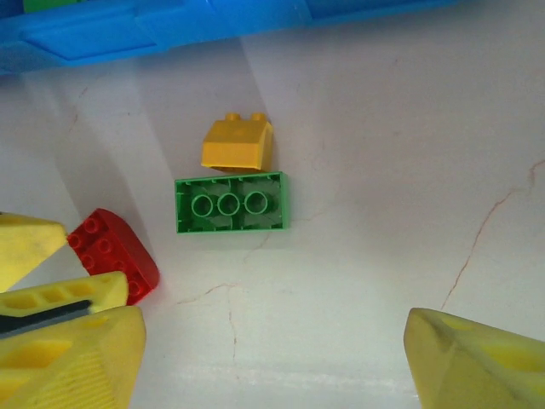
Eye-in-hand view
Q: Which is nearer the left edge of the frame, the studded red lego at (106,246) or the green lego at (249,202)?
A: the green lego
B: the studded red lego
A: B
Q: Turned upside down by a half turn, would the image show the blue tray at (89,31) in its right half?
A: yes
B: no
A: A
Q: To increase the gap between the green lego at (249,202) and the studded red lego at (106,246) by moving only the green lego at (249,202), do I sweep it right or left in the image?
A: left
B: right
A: B
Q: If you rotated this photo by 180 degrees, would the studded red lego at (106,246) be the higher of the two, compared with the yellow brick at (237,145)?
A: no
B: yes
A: B
